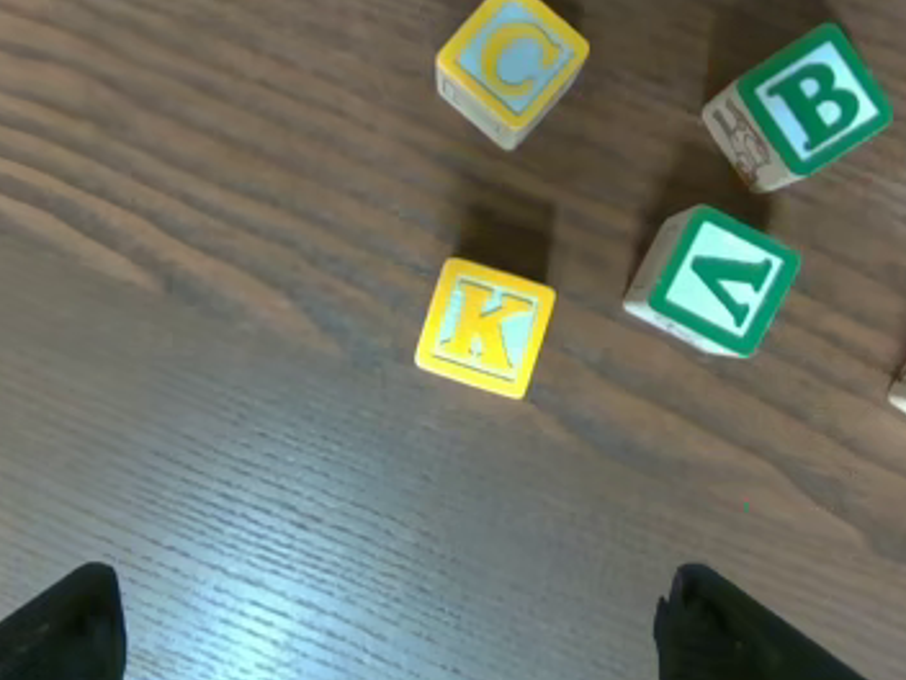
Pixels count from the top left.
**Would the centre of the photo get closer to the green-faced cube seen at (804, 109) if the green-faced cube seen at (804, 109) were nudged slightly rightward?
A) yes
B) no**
B

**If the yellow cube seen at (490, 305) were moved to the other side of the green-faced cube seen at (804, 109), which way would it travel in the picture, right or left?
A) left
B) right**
B

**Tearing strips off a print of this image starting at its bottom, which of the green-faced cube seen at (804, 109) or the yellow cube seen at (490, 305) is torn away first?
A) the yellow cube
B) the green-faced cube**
A

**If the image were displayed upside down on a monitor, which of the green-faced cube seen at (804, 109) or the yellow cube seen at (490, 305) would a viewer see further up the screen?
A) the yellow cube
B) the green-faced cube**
A

